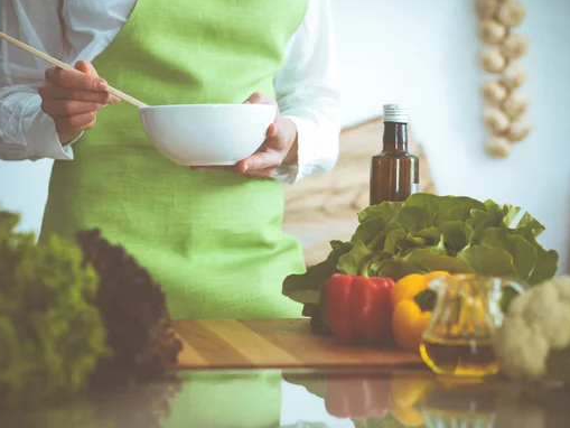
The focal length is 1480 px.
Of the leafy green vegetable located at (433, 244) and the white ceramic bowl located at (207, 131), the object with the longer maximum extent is the leafy green vegetable.
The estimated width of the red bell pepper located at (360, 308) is 0.1 m.
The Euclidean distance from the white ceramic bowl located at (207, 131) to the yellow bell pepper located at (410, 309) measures 0.3 m.
